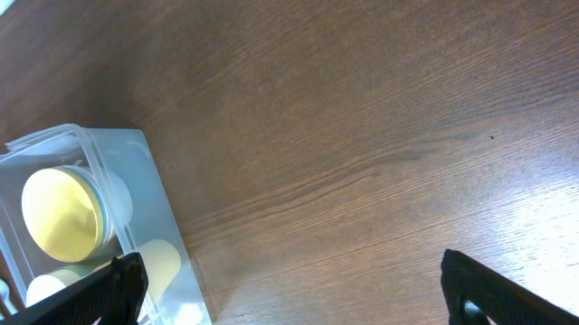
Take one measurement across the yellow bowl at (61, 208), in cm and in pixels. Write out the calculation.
Physical size ≈ 11.6 cm
Edge pixels: (51, 169), (74, 261)
Size in the image = √((74 − 51)² + (261 − 169)²) = 95 px
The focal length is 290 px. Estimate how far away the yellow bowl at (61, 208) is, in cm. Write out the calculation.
Depth = focal length × physical size ÷ size in the image = 290 × 11.6 ÷ 95 = 35.4 cm
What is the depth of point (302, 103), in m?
0.32
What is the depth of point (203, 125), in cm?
36.0
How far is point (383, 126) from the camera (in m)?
0.30
